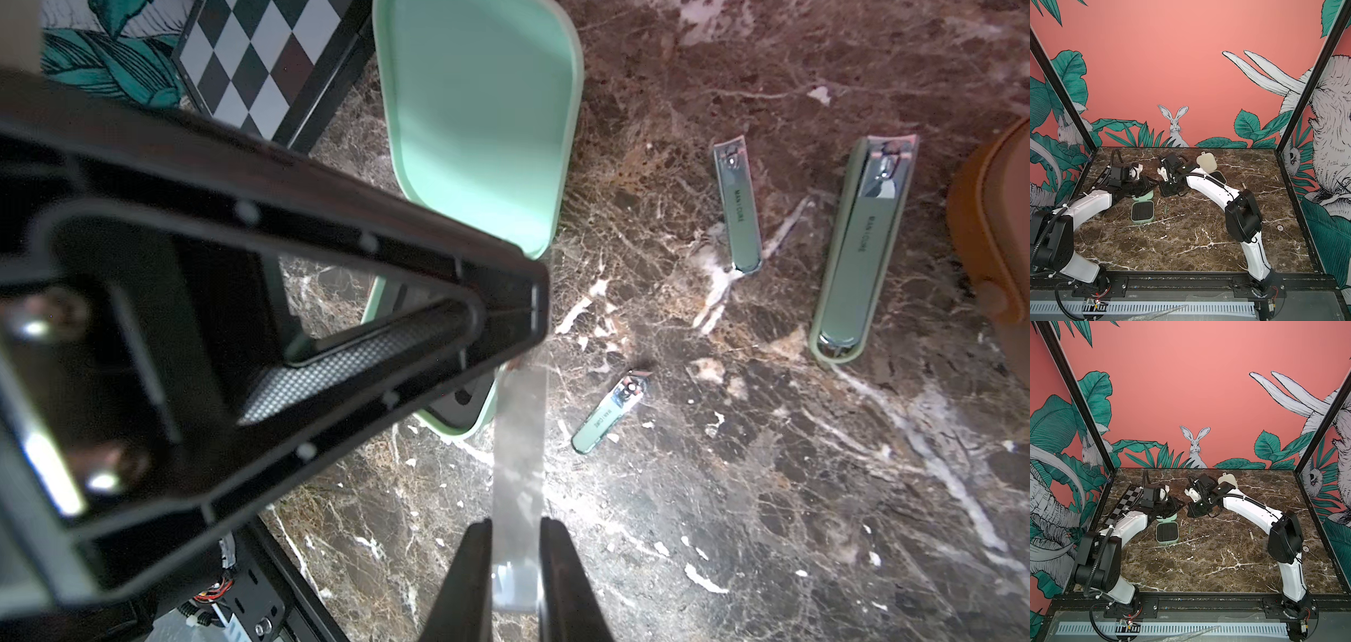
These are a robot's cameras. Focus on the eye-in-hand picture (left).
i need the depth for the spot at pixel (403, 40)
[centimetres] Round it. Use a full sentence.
Seen from the camera, the spot at pixel (403, 40) lies at a depth of 17 centimetres.
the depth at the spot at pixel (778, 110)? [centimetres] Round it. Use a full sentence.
Looking through the camera, the spot at pixel (778, 110) is about 17 centimetres away.
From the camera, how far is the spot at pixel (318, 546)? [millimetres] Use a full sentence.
The spot at pixel (318, 546) lies at roughly 312 millimetres from the camera.
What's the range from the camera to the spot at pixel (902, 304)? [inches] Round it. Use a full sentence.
The estimated depth of the spot at pixel (902, 304) from the camera is 6 inches.
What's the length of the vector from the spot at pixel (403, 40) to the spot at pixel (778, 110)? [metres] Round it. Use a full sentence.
The actual distance between the spot at pixel (403, 40) and the spot at pixel (778, 110) is close to 0.17 metres.
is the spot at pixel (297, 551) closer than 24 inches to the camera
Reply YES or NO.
YES.
